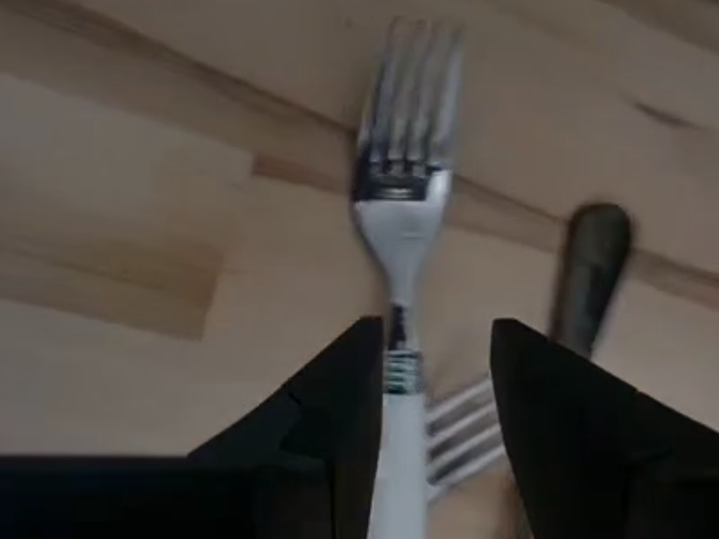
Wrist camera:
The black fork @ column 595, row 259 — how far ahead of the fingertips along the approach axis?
about 5.5 cm
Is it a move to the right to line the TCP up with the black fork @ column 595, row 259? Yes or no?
yes
